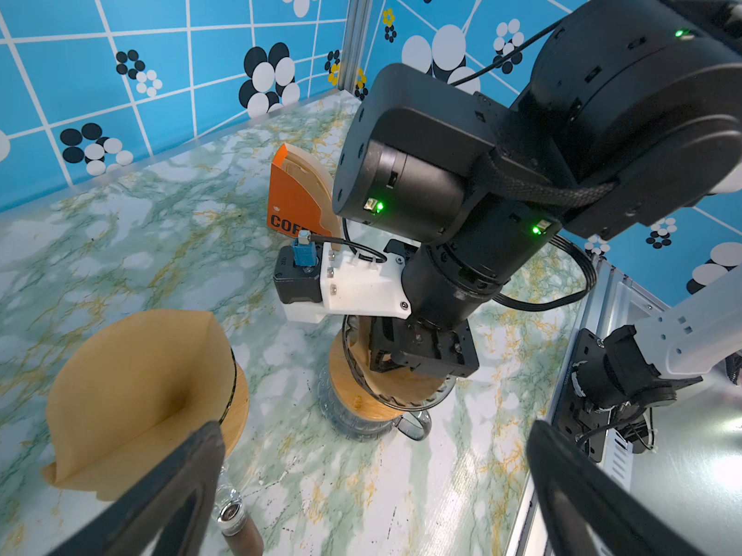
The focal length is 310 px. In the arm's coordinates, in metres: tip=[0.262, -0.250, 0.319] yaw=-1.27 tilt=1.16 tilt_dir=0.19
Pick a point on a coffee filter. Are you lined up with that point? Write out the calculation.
Coffee filter: pixel (395, 385)
Spot straight below the gripper: (298, 499)
Offset right in the picture ≈ 0.054 m
Offset up in the picture ≈ 0.061 m
Picture right, in the arm's axes = (cos(yaw), sin(yaw)) = (cos(-1.27), sin(-1.27)) = (0.296, -0.955)
Picture up, in the arm's axes = (-sin(yaw), cos(yaw)) = (0.955, 0.296)
Move = offset right × picture right + offset up × picture up = 0.054 × (0.296, -0.955) + 0.061 × (0.955, 0.296) = (0.074, -0.034) m
New position = tip + move = (0.262, -0.250) + (0.074, -0.034) = (0.336, -0.284) m
Length of the move = √(0.074² + (-0.034)²) = 0.081 m
Lined up (within 0.02 m)? 0.081 ≥ 0.02, so no
